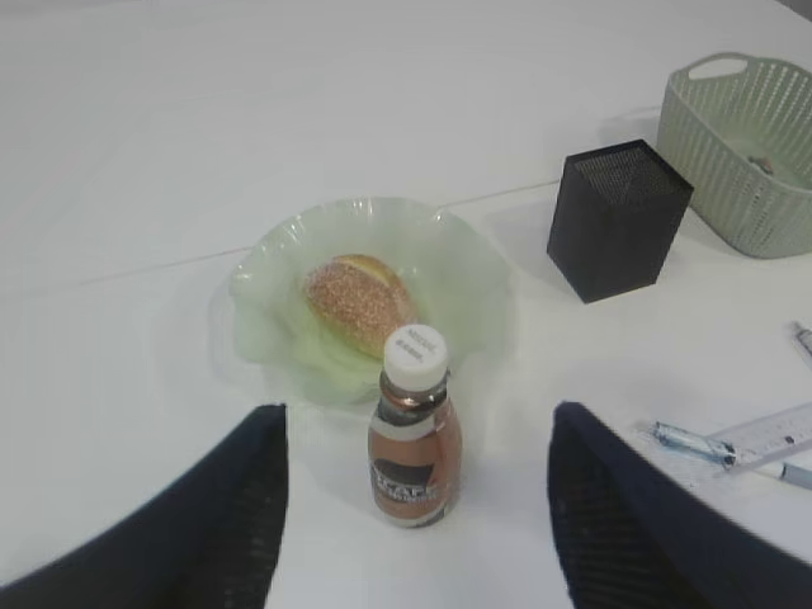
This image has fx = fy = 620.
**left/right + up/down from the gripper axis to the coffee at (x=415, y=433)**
0.1 cm right / 12.0 cm down

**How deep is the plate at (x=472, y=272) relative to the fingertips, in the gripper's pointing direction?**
38.4 cm

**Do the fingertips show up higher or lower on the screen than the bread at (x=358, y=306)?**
lower

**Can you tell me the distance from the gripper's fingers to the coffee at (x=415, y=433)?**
21.6 cm

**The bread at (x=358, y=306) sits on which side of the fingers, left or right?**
left

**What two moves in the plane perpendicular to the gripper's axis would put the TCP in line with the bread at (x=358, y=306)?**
4.1 cm left / 10.9 cm down

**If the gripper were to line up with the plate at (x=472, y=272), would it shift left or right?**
right

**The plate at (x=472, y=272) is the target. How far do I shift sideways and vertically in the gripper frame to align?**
5.0 cm right / 10.3 cm down

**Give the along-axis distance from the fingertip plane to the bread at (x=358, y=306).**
32.5 cm

